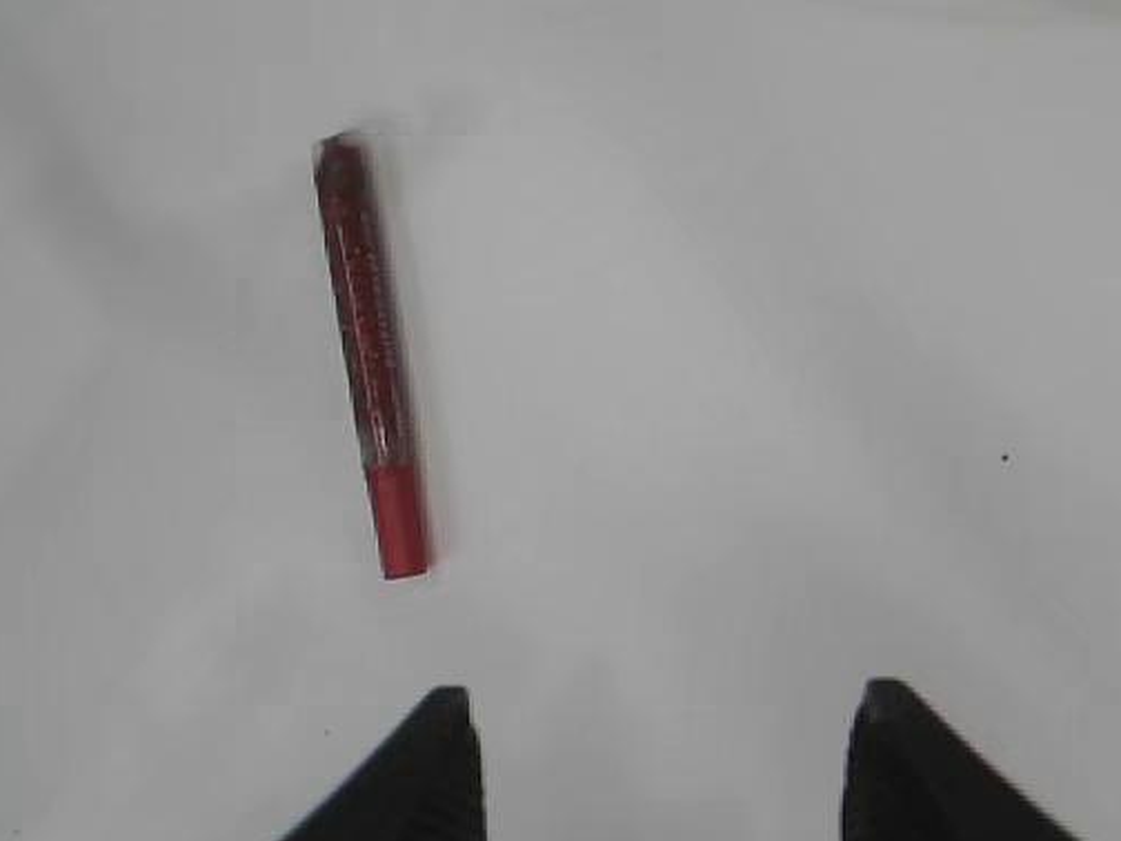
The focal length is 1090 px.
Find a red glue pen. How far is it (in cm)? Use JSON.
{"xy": [370, 352], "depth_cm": 31.4}
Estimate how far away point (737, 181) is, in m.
0.304
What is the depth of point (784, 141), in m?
0.302
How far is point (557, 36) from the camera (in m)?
0.314
